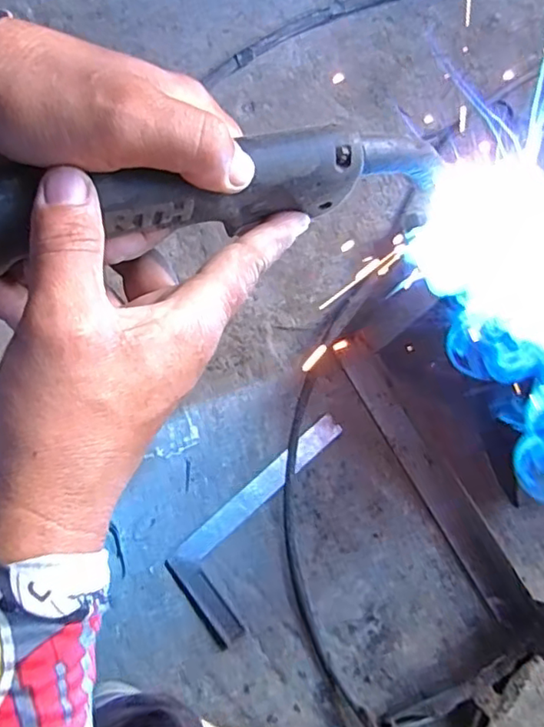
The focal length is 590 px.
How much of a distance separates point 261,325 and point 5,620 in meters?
0.60

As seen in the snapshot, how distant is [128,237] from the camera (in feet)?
0.77

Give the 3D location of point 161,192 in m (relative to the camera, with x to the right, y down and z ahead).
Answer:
(-0.044, -0.068, 0.218)

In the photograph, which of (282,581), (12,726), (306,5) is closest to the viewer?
(12,726)

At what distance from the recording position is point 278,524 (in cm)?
72.6

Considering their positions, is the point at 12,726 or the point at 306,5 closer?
the point at 12,726

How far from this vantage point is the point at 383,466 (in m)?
0.74

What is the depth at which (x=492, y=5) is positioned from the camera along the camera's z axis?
85.7 centimetres

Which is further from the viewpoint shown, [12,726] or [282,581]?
[282,581]

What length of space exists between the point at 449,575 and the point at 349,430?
185mm

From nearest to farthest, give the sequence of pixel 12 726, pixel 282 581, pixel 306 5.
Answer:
pixel 12 726
pixel 282 581
pixel 306 5

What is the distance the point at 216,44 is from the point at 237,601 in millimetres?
765

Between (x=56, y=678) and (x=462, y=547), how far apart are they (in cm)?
62.4

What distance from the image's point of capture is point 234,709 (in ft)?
2.26

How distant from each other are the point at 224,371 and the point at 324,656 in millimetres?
322

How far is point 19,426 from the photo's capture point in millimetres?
181

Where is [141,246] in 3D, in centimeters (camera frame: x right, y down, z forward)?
(-5.8, -5.3, 24.5)

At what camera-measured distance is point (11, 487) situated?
18.4 cm

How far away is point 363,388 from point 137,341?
22.36 inches

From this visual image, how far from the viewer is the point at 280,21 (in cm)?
82.4

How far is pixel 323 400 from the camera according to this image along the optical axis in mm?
745

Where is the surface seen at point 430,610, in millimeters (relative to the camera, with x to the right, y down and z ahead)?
(166, 256, 726)
